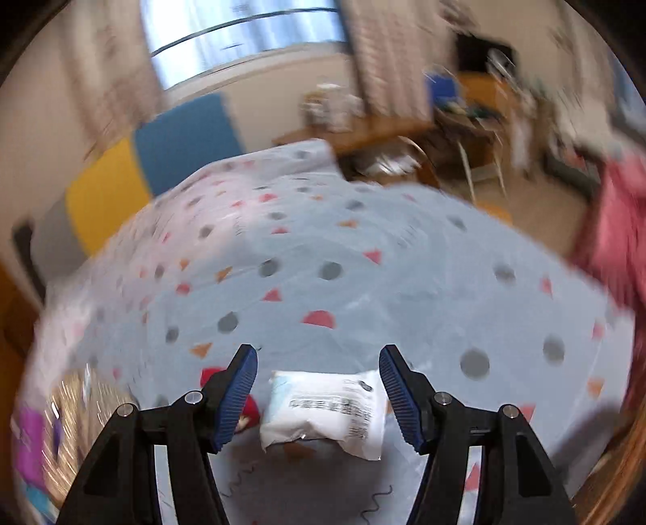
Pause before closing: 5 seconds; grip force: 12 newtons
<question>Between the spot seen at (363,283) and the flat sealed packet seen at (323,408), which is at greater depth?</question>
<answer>The farther one is the spot seen at (363,283).</answer>
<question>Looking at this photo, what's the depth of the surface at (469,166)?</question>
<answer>Around 132.3 centimetres.</answer>
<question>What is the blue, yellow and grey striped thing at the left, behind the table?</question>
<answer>A chair back</answer>
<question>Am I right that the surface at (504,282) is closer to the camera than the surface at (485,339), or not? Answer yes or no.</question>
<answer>No</answer>
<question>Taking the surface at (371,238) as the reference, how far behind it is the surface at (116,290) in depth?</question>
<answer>The surface at (116,290) is 12.8 centimetres farther back.</answer>
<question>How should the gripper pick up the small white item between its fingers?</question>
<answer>Gently, without squeezing hard enough to tear it</answer>
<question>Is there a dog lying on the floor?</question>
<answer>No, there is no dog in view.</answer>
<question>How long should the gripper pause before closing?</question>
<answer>5 seconds</answer>
